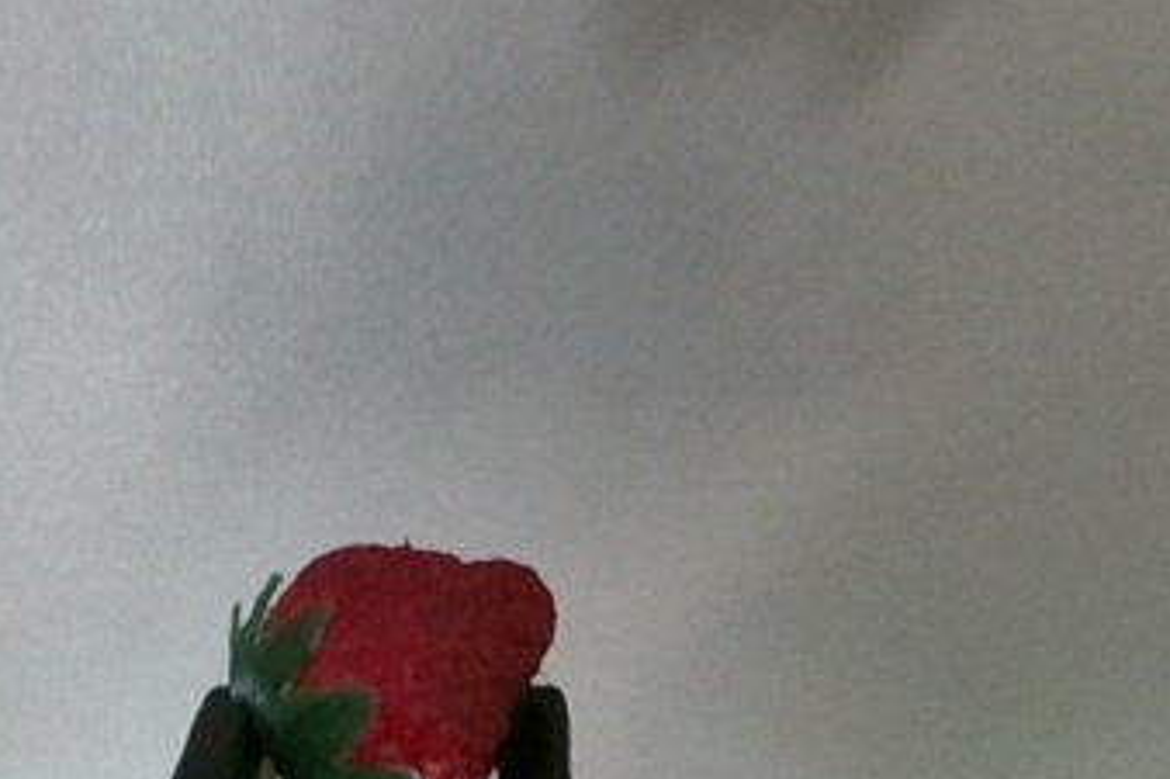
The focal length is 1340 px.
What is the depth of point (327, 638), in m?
0.146
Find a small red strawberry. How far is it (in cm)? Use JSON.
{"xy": [382, 676], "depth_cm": 14.2}
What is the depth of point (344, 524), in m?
0.300
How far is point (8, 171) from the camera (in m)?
0.253
